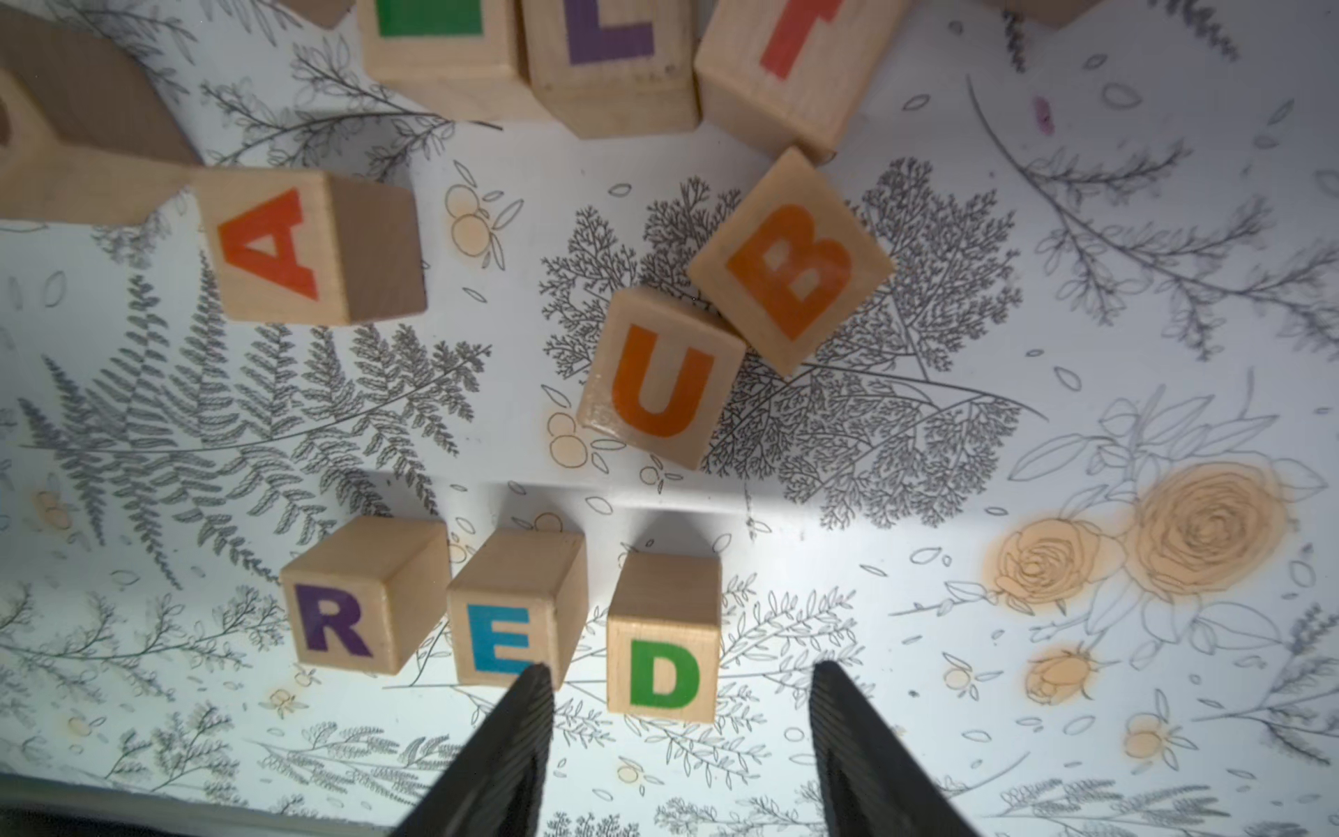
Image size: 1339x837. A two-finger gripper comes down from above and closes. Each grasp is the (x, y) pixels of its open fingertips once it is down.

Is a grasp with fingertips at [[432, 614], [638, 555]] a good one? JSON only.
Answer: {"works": false, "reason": "blocked"}

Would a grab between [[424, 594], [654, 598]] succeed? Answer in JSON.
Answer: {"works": false, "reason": "blocked"}

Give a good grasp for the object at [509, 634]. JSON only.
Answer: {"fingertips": [[527, 494], [545, 665]]}

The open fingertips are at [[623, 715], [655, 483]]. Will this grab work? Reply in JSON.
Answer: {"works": true}

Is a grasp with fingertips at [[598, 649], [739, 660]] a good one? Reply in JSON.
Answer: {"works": true}

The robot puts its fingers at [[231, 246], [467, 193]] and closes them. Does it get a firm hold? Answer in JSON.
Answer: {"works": true}

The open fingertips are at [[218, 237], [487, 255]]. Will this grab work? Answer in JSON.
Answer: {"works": true}

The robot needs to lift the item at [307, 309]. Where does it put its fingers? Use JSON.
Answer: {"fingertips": [[271, 142], [448, 317]]}

